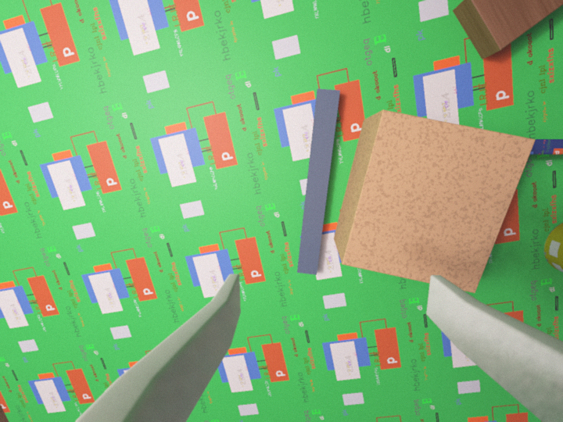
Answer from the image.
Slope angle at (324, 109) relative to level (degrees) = 0
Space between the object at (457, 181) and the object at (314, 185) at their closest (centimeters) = 2
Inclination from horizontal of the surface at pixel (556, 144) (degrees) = 1
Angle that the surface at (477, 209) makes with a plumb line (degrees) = 90
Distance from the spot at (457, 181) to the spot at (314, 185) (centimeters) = 16
